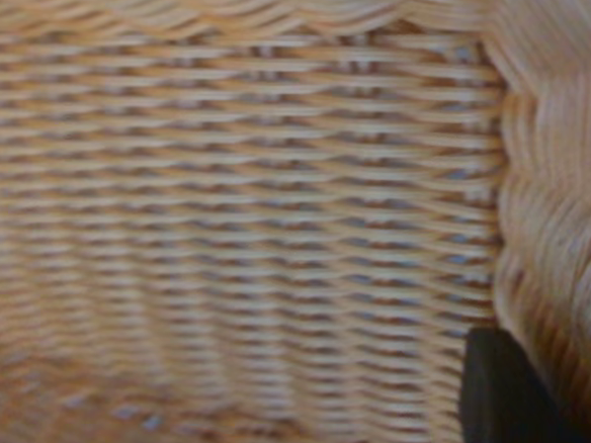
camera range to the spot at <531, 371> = 103 millimetres.
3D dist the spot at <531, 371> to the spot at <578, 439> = 19 millimetres.
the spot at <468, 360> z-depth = 126 millimetres.
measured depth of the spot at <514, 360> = 107 millimetres.
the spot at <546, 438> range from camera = 85 millimetres.
